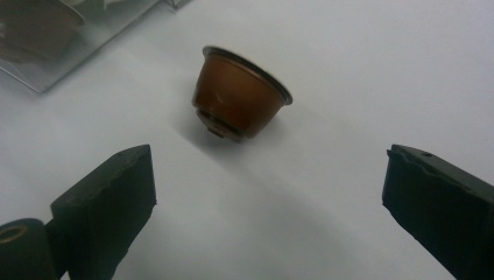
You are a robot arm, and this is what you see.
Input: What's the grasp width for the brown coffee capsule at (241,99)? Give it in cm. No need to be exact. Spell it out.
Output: four centimetres
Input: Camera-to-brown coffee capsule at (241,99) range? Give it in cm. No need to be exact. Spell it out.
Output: twelve centimetres
